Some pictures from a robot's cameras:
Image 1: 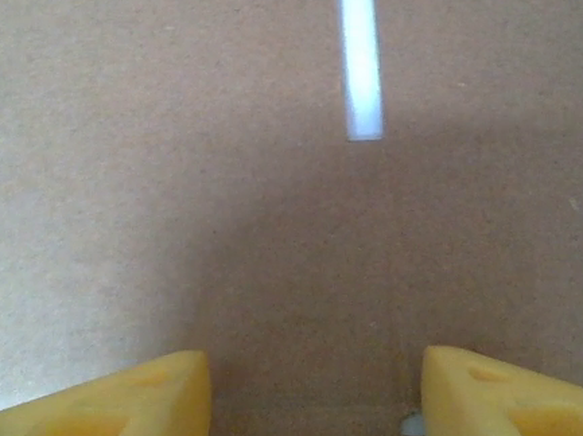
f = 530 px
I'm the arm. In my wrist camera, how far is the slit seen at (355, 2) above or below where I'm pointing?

Up 5.7 cm

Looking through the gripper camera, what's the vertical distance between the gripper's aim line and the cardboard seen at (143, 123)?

Up 3.5 cm

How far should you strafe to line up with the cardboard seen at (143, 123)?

Left 3.4 cm

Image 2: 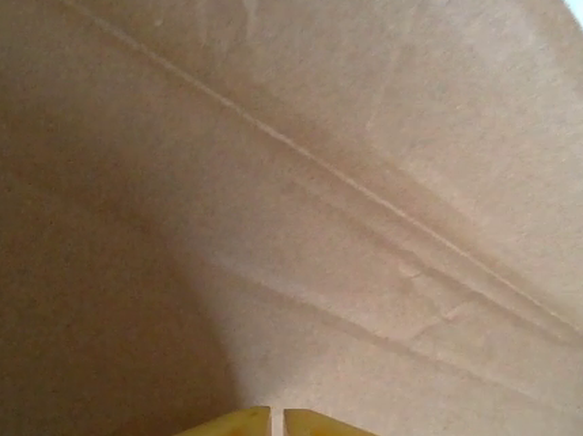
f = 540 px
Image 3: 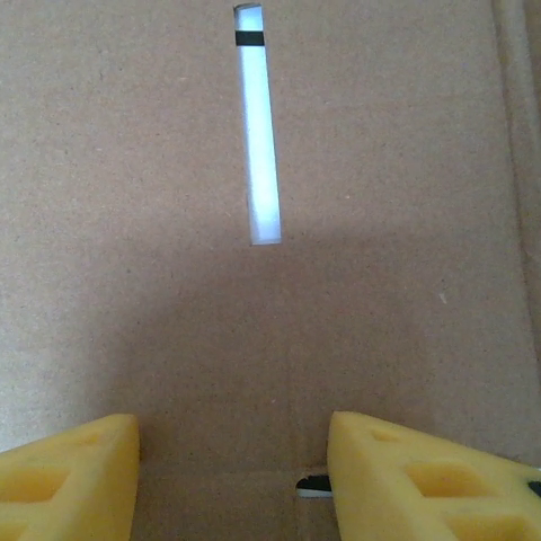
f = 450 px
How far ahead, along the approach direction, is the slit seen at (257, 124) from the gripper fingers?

About 3.5 cm

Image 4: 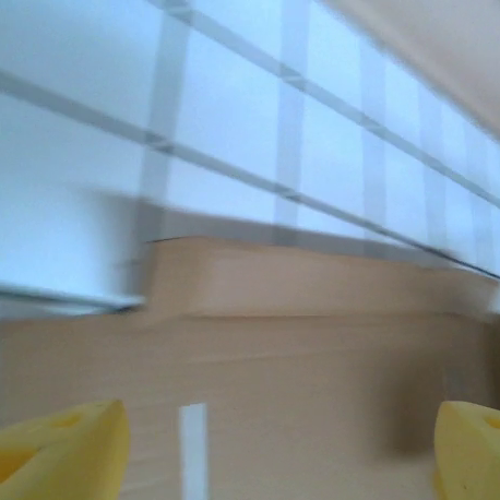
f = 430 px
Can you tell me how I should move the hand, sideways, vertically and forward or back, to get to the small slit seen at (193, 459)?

Left 4.6 cm, then down 12.6 cm, then forward 9.3 cm

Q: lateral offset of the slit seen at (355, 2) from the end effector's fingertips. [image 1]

Right 0.8 cm

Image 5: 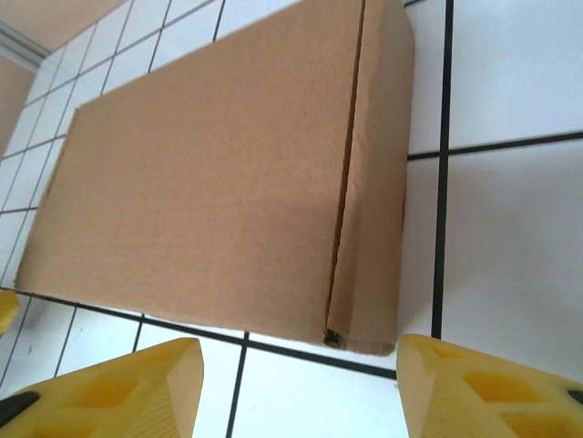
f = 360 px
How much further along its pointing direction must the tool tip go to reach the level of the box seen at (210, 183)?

About 9.5 cm

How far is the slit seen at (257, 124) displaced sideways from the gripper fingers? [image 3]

Right 0.5 cm

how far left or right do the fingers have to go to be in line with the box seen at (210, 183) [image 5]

Left 4.1 cm

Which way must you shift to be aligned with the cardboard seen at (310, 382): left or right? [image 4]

Right

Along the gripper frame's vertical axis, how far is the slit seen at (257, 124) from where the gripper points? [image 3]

Up 5.8 cm

